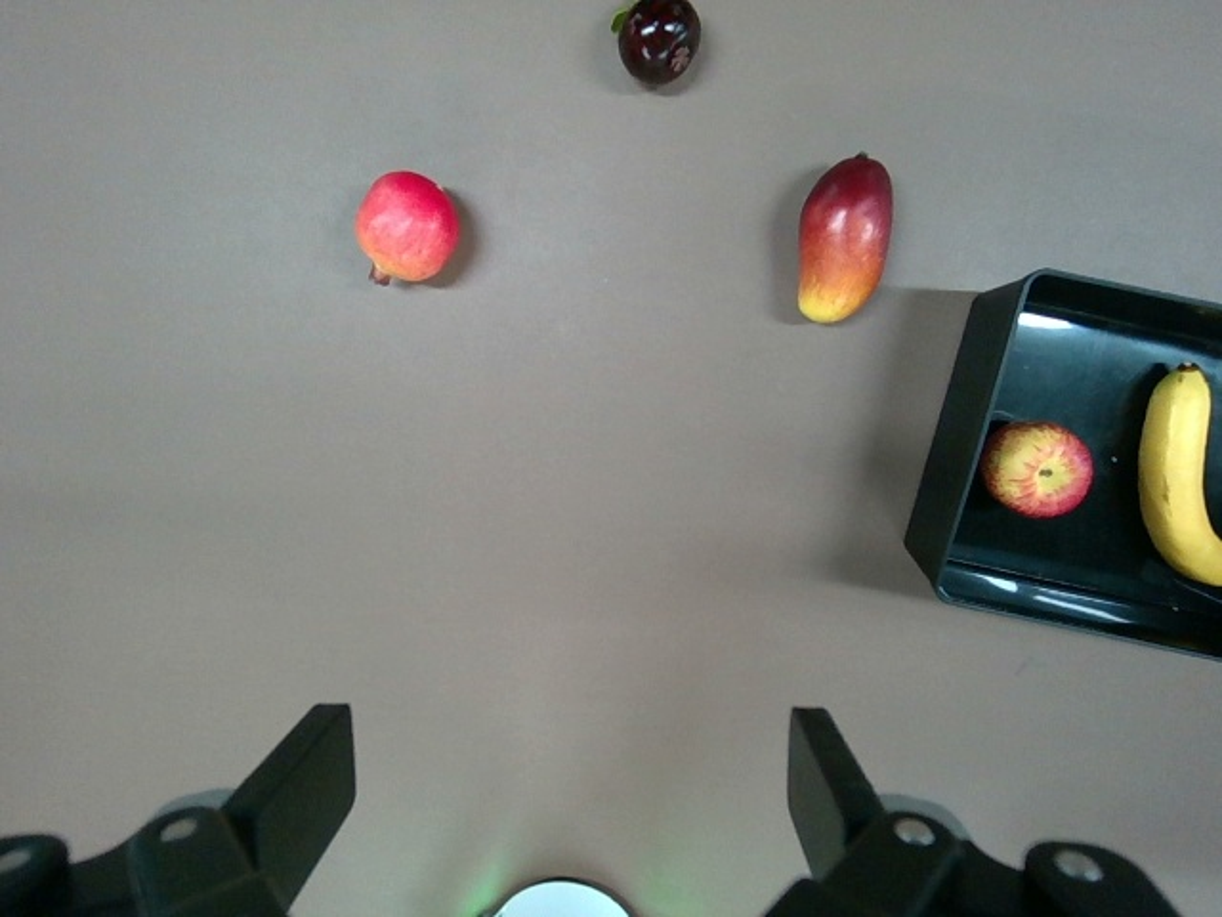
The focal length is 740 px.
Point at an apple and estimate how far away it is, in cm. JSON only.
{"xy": [1037, 469], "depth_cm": 55.0}
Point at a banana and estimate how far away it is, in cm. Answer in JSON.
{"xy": [1186, 539], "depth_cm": 58.0}
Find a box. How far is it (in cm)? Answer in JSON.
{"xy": [1062, 348], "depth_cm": 60.2}
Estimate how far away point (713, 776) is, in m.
0.685
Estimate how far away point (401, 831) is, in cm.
71.4
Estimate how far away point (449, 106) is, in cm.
59.0
